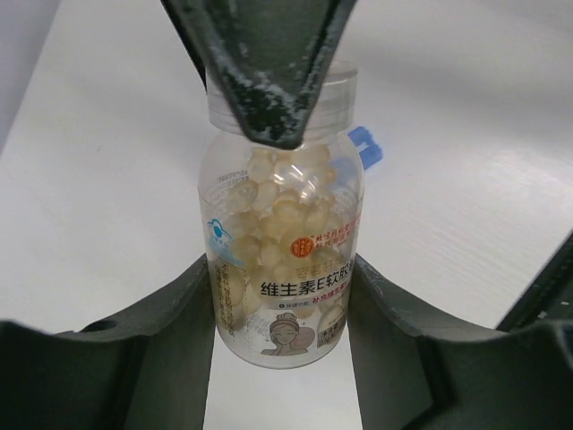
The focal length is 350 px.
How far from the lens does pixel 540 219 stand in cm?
31.7

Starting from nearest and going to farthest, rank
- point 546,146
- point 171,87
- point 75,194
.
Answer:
point 546,146, point 171,87, point 75,194

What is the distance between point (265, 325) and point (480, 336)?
63 millimetres

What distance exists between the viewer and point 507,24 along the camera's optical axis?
0.32 m

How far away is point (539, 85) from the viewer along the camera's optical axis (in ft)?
1.03

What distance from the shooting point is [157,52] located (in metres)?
0.46

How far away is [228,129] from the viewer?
9.1 centimetres

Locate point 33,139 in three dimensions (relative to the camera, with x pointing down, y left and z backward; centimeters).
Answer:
(-11.7, 39.1, -53.6)

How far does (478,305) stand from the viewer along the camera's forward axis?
1.102 ft

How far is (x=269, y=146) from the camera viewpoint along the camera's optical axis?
76 millimetres

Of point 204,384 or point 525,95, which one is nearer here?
point 204,384

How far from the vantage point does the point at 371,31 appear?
363mm

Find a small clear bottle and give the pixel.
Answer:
(282, 260)

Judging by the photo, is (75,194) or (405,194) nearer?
(405,194)

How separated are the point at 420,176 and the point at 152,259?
1.146 ft

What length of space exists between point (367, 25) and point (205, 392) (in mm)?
375

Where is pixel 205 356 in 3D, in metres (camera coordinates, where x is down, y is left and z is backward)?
(0.046, 0.027, -0.114)
